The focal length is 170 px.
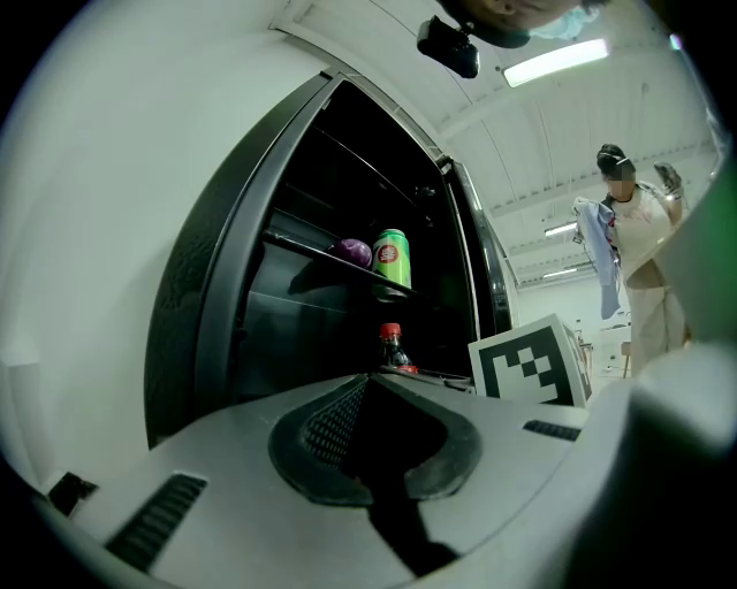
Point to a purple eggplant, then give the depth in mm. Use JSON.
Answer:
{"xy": [352, 251], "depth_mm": 184}

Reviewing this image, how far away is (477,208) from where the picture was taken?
0.321 meters

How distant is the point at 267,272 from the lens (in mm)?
352

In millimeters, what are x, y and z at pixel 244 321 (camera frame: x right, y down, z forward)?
(-243, 63, 306)

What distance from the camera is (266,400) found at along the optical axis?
0.221ft

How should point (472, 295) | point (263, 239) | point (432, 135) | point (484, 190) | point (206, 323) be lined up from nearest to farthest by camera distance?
point (206, 323) < point (263, 239) < point (472, 295) < point (432, 135) < point (484, 190)

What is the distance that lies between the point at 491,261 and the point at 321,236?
0.410 metres

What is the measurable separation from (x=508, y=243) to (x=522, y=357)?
4928 mm

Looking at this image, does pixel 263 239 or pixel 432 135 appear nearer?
pixel 263 239

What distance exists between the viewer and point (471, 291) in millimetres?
286

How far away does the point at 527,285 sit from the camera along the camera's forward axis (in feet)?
16.147

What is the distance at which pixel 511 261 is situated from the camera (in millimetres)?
4048

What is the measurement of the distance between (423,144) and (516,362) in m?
2.314

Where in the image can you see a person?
(635,253)

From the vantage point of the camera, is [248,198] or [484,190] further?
[484,190]

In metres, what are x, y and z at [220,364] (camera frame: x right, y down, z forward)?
(-0.077, 0.039, 0.072)

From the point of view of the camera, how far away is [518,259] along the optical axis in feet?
12.703

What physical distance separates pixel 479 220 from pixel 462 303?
0.595 ft

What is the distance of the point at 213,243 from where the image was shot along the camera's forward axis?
6.6 centimetres
